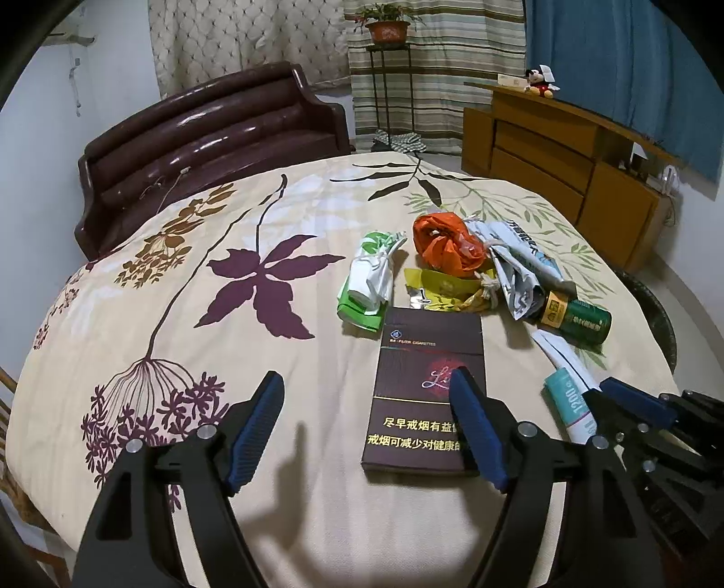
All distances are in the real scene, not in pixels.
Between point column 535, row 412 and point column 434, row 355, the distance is 2.7 inches.
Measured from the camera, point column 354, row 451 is 4.9 inches away.
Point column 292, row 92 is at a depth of 64.8 inches.
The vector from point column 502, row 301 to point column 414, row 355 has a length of 3.6 inches.
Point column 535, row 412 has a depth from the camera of 4.9 inches.
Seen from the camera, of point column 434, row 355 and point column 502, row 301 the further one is point column 502, row 301.
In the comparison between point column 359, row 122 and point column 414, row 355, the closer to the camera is point column 414, row 355.
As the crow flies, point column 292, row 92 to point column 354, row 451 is 93.3 inches.
